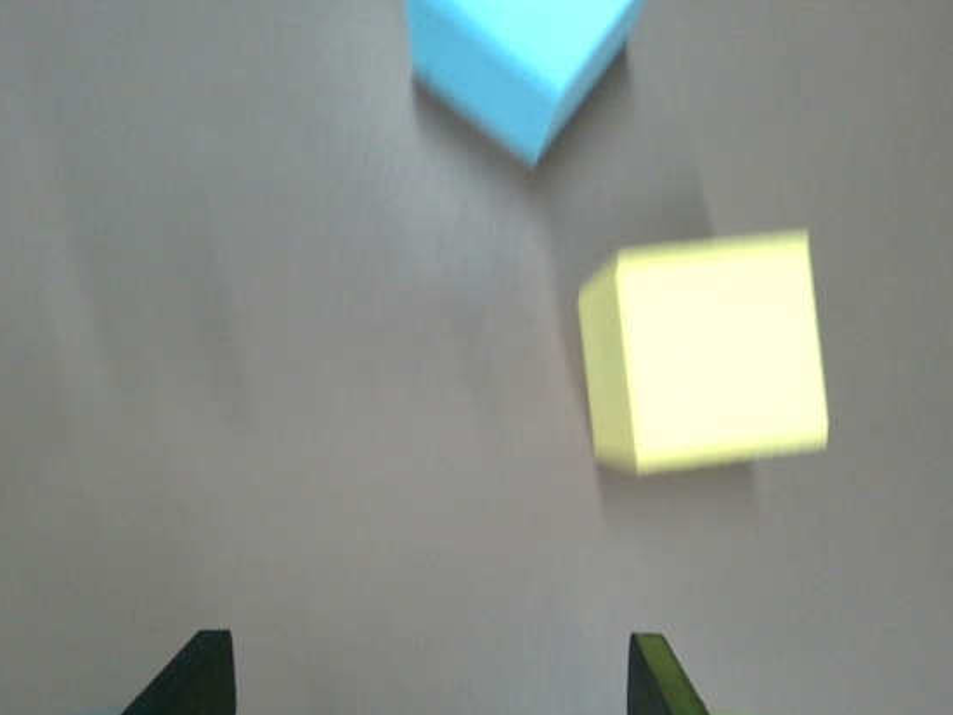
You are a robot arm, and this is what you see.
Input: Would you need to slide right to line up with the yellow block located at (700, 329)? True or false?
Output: true
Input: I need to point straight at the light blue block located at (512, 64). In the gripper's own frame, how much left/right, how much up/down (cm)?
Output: 2.2 cm right, 17.0 cm up
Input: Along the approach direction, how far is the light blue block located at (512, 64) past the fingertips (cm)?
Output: 6.1 cm
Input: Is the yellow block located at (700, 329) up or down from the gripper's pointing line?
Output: up
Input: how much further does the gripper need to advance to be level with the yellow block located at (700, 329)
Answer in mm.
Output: 53 mm
